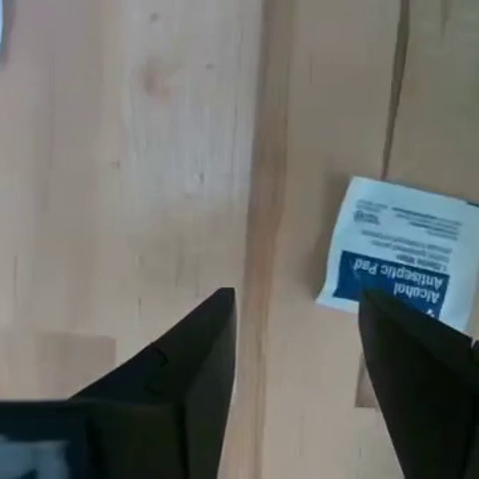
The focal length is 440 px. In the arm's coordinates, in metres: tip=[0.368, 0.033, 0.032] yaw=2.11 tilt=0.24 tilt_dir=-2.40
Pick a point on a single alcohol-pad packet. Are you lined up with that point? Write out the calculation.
Single alcohol-pad packet: at (409, 260)
Going straight down, the gripper lands at: (302, 278)
Gap right in the picture ≈ 0.036 m
Gap up in the picture ≈ 0.006 m
Picture right, in the arm's axes = (cos(yaw), sin(yaw)) = (cos(2.11), sin(2.11)) = (-0.513, 0.858)
Picture up, in the arm's axes = (-sin(yaw), cos(yaw)) = (-0.858, -0.513)
Move = gap right * picture right + gap up * picture up = 0.036 * (-0.513, 0.858) + 0.006 * (-0.858, -0.513) = (-0.024, 0.028) m
New position = tip + move = (0.368, 0.033) + (-0.024, 0.028) = (0.344, 0.061) m
Distance to move = sqrt((-0.024)^2 + 0.028^2) = 0.037 m
Lined up (within 0.02 m)? 0.037 >= 0.02, so no
